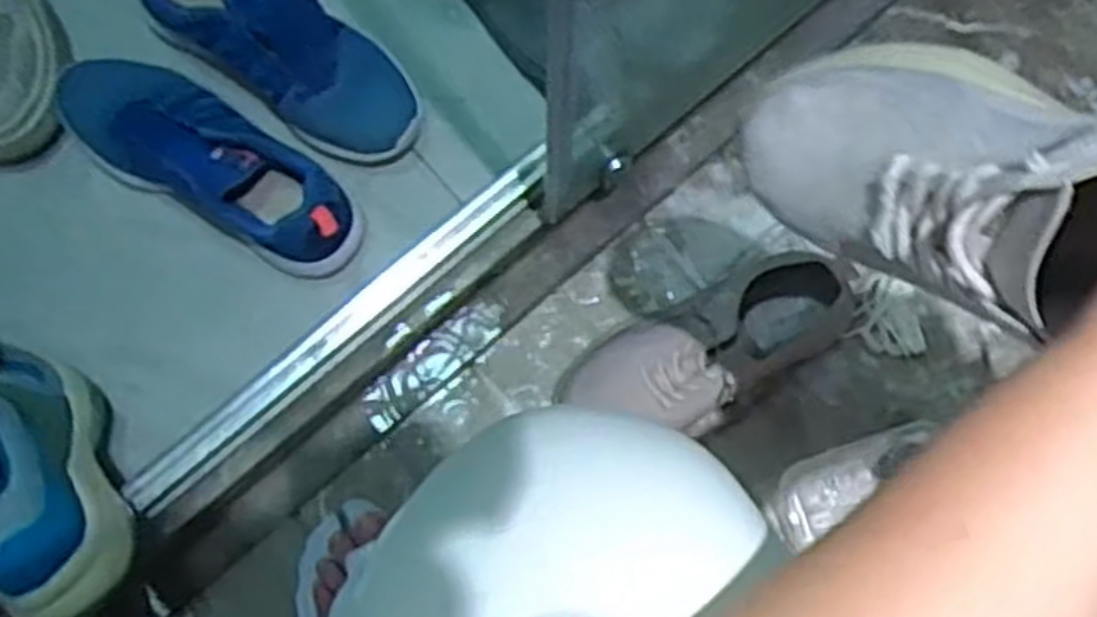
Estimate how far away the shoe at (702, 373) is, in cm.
82.7
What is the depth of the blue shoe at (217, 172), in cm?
83.9
